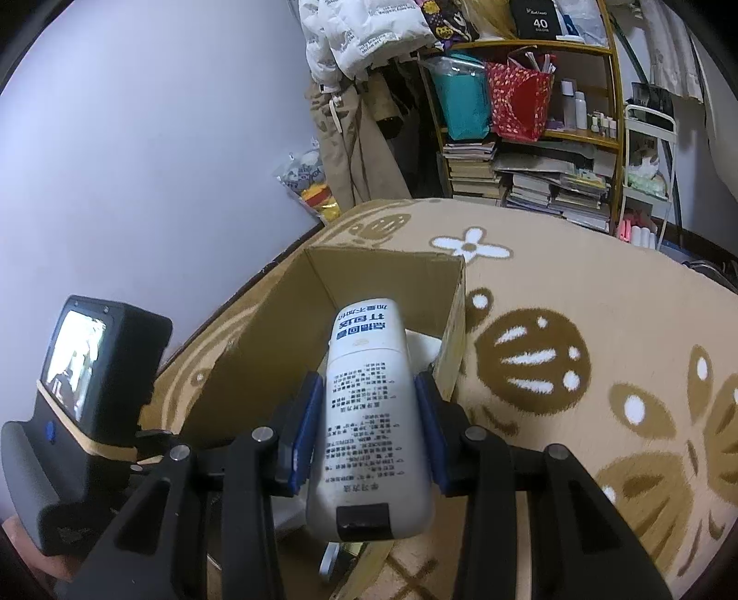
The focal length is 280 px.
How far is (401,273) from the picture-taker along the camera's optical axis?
0.228 meters

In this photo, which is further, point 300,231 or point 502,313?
point 300,231

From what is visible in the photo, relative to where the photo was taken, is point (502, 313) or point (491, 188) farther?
point (491, 188)

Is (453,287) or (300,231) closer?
(453,287)

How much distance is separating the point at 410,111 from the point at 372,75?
0.791 ft

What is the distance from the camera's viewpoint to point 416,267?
21.6 centimetres

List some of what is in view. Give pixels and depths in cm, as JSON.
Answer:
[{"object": "open cardboard box", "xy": [277, 323], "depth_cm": 23.2}, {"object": "white bottle", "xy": [369, 415], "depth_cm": 9.5}]

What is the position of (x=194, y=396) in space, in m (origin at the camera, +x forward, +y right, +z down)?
(0.333, -0.242, 0.125)

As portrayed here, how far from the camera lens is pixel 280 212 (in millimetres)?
1207

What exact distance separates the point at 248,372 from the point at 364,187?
1.058m

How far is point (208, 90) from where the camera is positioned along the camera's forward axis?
0.761 m

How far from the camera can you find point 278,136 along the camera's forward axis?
41.62 inches

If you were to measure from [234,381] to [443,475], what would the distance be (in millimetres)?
177

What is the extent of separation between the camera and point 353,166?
40.86 inches

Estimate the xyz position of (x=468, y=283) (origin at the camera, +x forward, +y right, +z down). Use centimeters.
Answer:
(31.5, 11.8, -2.7)

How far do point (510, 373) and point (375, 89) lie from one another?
3.518 ft

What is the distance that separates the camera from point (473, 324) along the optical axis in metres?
0.275

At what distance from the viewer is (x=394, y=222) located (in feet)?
1.585
